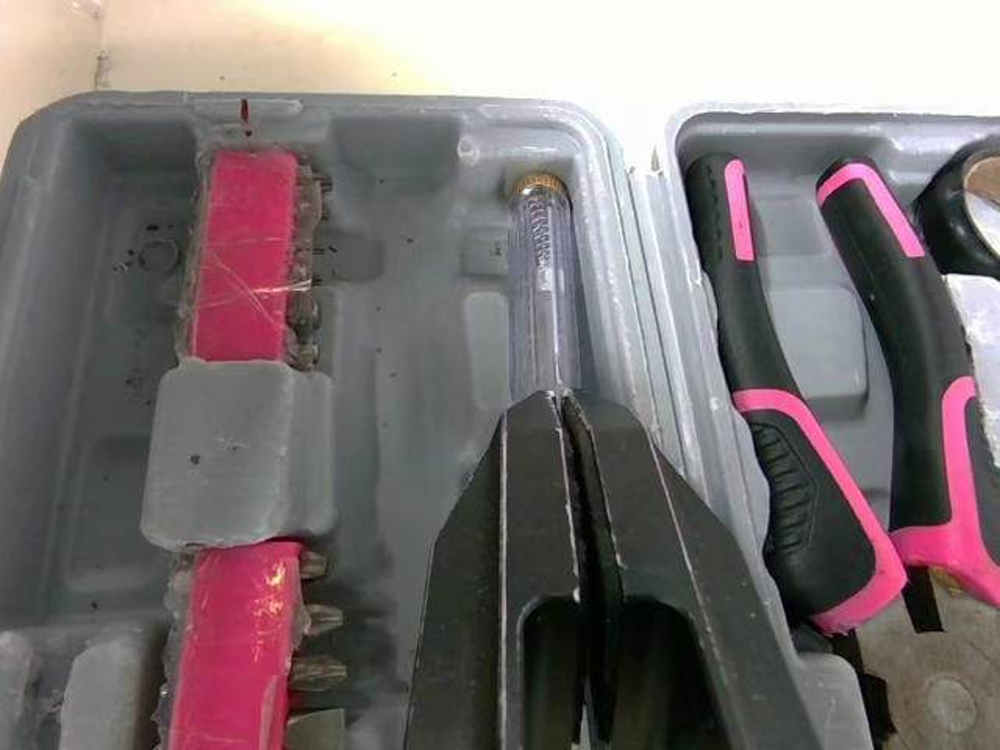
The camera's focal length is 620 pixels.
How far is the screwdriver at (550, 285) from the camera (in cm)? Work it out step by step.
Real size ≈ 1.4 cm
Opposite edges: (509, 287), (579, 285)
Size in pixels = √((579 - 509)² + (287 - 285)²) = 70 px
Distance = focal length × real size / size in pixels = 620 × 1.4 / 70 = 12.4 cm
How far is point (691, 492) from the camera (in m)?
0.07
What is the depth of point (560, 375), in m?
0.12
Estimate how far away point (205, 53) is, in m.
0.16
